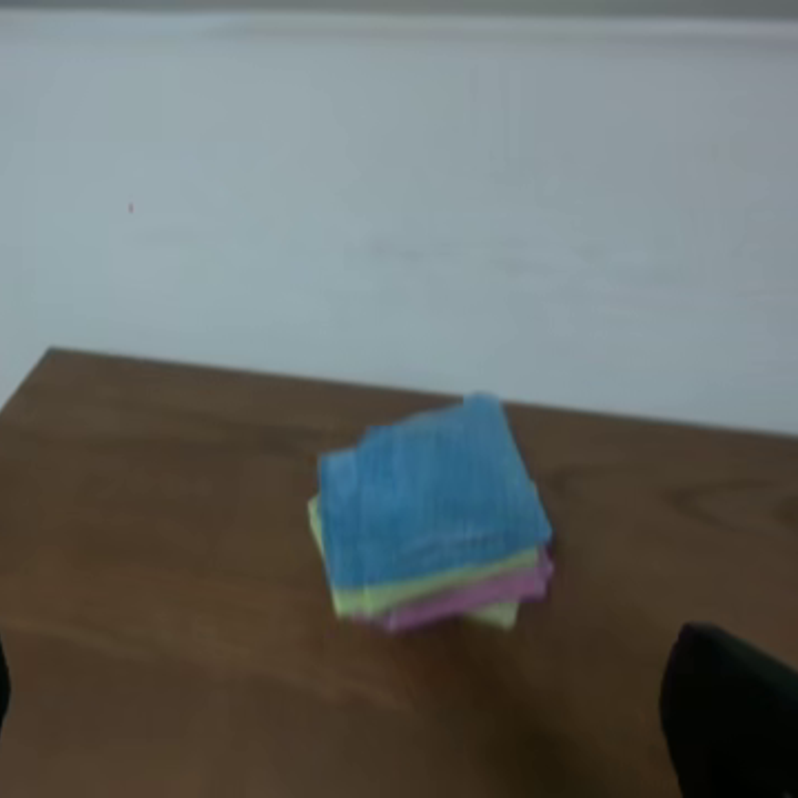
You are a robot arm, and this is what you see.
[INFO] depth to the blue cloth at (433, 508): 533 mm
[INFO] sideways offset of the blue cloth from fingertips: 78 mm to the right
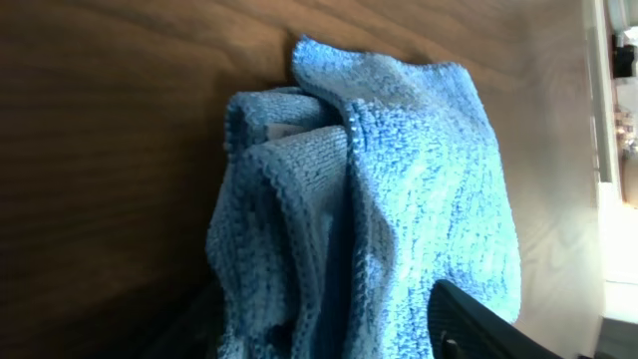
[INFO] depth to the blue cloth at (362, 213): 86 mm
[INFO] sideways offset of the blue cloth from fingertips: 12 mm to the right
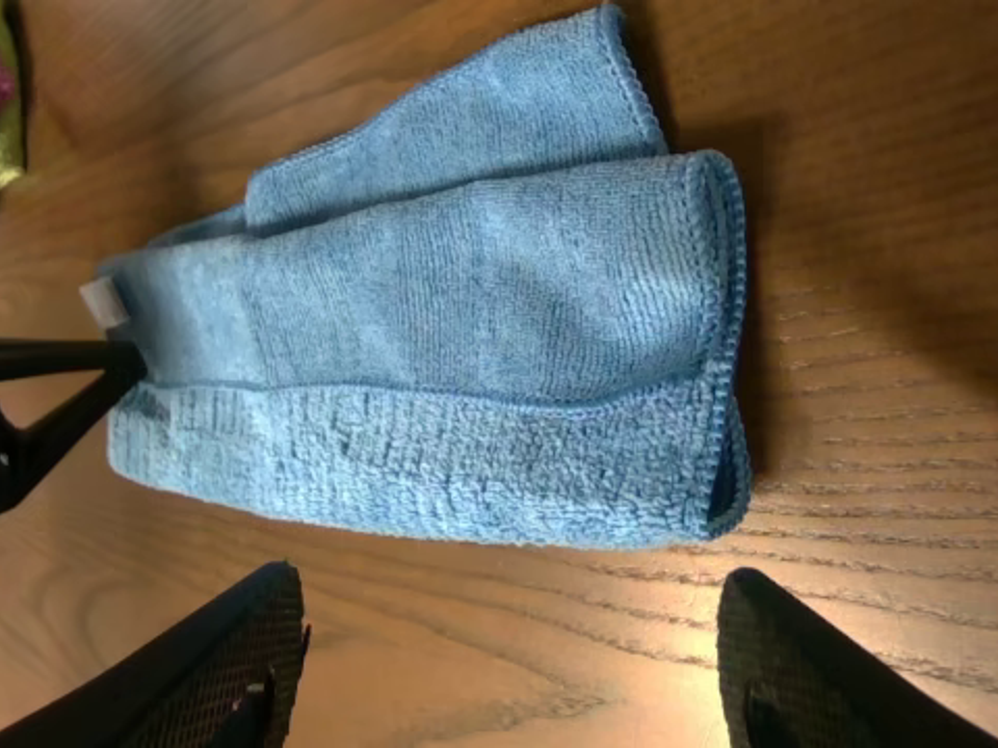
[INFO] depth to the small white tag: 300 mm
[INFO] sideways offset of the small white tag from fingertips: 183 mm to the left
